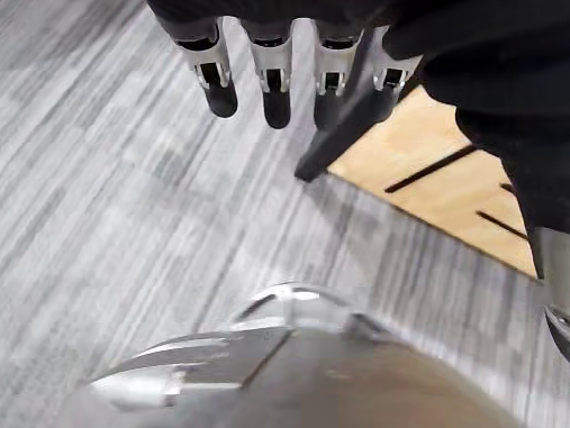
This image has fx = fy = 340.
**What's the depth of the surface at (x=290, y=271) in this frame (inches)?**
Estimated at 24.9in.

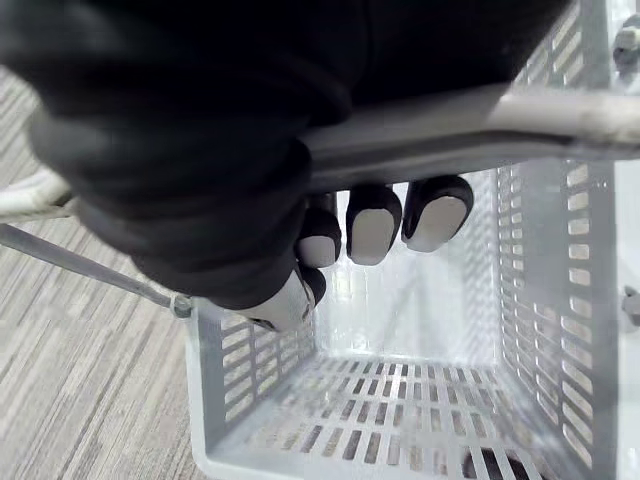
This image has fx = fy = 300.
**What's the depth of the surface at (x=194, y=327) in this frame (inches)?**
Estimated at 8.4in.

